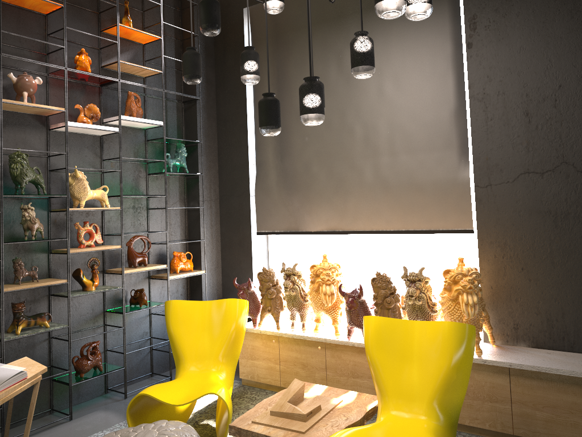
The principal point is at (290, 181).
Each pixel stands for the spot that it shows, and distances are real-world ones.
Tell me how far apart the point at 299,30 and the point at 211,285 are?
2.76 metres

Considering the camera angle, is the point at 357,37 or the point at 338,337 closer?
the point at 357,37

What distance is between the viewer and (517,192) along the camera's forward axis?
356 cm

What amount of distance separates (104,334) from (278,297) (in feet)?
5.22

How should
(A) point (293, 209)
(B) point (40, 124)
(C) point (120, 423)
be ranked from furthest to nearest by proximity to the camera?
(A) point (293, 209), (B) point (40, 124), (C) point (120, 423)

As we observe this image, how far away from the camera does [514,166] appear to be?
357 centimetres

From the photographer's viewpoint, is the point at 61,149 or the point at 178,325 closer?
the point at 178,325

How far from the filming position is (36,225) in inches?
148

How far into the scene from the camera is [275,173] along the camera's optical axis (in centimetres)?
506

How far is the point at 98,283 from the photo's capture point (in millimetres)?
4210

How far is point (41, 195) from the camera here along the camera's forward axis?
3.79 meters

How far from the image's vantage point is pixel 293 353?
4141mm

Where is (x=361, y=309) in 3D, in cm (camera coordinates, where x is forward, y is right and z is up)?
(376, 53, -95)

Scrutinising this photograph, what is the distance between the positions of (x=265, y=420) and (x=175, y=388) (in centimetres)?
76

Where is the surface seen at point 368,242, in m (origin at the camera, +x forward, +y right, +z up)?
(4.76, 0.73, -0.57)

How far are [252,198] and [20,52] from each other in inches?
97.5

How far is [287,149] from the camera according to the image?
16.3ft

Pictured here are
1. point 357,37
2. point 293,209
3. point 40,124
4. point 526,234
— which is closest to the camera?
point 357,37

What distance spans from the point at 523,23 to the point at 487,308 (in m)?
2.05

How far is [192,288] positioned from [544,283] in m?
3.34

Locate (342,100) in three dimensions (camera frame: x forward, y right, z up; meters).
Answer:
(4.64, 0.47, 0.75)

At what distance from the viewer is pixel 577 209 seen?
11.0ft

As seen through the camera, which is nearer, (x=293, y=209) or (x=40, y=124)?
(x=40, y=124)
